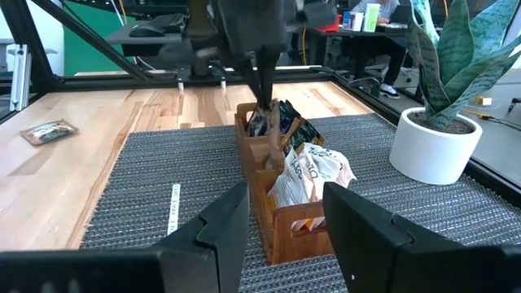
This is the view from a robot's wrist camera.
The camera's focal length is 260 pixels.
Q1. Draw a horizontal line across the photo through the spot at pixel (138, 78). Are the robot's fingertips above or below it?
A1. The robot's fingertips appear below the spot at pixel (138, 78) in the photo.

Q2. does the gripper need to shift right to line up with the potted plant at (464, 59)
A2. Yes.

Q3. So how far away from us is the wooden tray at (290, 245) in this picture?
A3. Roughly 23.4 centimetres.

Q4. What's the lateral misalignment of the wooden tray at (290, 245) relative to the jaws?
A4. I'd say 1.2 centimetres to the right.

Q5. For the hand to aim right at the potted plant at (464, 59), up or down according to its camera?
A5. Up in the wrist-cam view.

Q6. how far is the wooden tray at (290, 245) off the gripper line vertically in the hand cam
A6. Estimate: 10.8 centimetres down.

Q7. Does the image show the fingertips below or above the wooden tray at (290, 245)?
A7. In the image, the fingertips are above the wooden tray at (290, 245).

